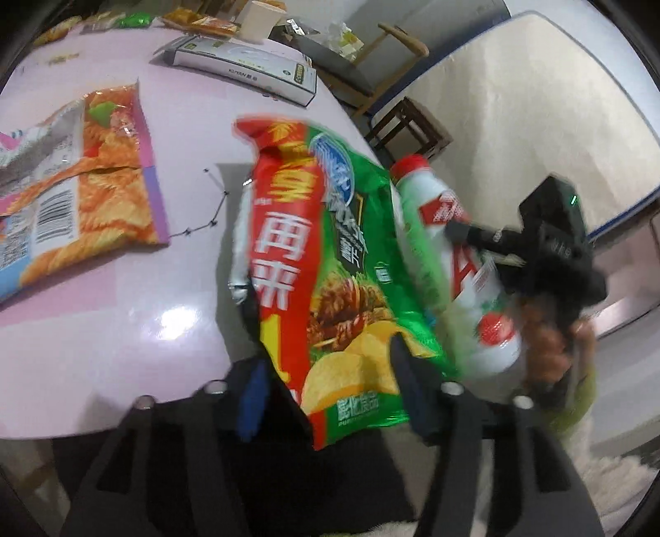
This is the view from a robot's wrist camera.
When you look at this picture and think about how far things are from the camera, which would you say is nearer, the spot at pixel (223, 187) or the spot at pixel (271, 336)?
The spot at pixel (271, 336).
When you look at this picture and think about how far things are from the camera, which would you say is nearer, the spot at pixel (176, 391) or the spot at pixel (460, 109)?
The spot at pixel (176, 391).
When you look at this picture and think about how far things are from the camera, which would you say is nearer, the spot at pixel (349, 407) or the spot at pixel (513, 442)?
The spot at pixel (513, 442).
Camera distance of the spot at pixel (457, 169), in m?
Roughly 1.260 metres.
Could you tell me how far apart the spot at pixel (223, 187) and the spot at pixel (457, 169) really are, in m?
Roughly 1.485 metres.
